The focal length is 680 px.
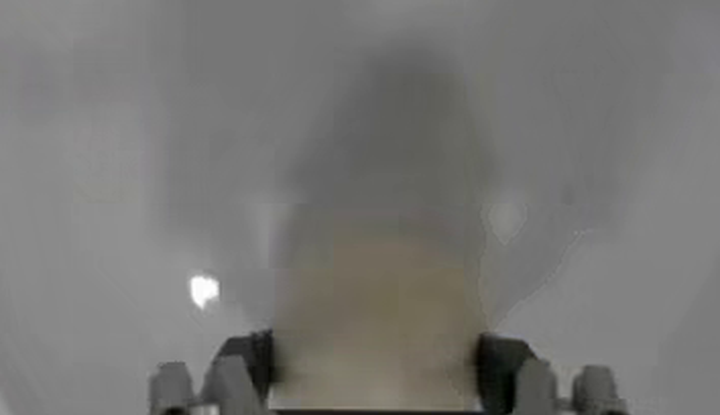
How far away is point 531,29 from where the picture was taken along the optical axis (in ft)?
0.770

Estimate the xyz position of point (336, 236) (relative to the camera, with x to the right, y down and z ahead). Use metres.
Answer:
(-0.008, 0.010, 0.234)

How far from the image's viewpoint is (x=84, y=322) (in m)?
0.225

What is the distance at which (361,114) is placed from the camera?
232 mm

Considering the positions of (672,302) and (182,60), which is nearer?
(182,60)

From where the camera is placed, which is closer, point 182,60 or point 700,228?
point 182,60

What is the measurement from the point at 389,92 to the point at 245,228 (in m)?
0.068

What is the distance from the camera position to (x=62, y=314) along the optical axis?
224mm

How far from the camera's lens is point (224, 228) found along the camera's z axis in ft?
0.757

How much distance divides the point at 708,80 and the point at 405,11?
0.362 ft

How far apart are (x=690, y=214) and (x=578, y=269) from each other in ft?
0.147

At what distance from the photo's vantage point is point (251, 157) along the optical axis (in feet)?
0.753

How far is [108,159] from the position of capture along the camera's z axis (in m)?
0.223

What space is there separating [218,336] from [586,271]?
5.19 inches

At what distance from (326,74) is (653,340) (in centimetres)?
15.1

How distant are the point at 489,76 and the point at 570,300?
84mm

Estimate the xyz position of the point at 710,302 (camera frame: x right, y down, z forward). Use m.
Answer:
(0.126, 0.034, 0.246)

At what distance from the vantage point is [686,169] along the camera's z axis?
0.243m

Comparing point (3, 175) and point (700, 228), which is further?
point (700, 228)

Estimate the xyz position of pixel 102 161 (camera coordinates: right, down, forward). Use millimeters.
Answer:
(-86, -15, 223)

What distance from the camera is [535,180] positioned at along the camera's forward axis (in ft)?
0.785
